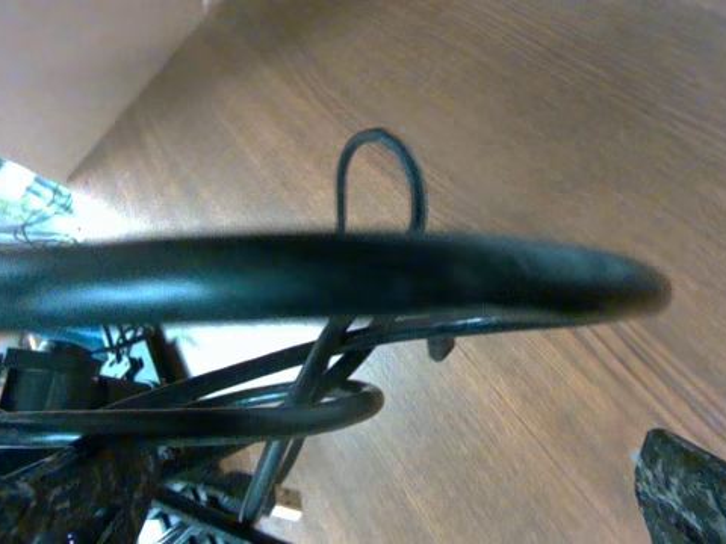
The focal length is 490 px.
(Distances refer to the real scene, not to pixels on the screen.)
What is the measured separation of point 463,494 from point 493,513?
2.5cm

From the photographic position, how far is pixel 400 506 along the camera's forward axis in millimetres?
373

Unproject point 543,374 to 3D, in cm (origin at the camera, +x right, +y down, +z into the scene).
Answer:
(13.3, 7.5, 35.0)

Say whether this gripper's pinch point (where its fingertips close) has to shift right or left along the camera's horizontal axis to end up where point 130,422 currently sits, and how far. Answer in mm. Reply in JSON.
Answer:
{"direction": "left", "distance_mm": 49}

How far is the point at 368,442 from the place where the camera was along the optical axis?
406 millimetres

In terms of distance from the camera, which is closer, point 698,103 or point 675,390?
point 675,390

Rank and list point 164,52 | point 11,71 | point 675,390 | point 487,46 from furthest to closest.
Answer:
point 164,52
point 11,71
point 487,46
point 675,390

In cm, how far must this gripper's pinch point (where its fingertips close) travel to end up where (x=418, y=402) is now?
31.1

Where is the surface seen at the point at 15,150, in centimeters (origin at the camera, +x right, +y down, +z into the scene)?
(-55.1, -19.5, 82.2)

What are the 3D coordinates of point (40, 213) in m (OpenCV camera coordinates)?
(-1.511, -0.274, 2.417)

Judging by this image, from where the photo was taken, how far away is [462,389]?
1.244ft

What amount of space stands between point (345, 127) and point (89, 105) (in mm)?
517

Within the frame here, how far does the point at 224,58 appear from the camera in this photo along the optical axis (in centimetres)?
75.6

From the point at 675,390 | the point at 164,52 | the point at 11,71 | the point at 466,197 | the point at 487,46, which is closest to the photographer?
the point at 675,390

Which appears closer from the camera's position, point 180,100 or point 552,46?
point 552,46

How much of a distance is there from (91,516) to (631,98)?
0.446 meters

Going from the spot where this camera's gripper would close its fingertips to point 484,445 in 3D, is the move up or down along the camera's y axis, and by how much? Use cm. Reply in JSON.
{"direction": "down", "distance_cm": 9.3}

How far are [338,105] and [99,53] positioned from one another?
0.460m

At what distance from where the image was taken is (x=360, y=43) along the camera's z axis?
601mm

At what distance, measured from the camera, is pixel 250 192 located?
606 millimetres

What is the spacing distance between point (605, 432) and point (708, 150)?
22.1cm

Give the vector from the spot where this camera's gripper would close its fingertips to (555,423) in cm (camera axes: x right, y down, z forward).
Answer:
(12.8, 7.2, 23.9)

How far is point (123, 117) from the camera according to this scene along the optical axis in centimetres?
86.2

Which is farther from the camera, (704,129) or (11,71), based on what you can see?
(11,71)

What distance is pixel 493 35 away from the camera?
1.616 ft

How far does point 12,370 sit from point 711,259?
0.525m

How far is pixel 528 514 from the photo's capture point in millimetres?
323
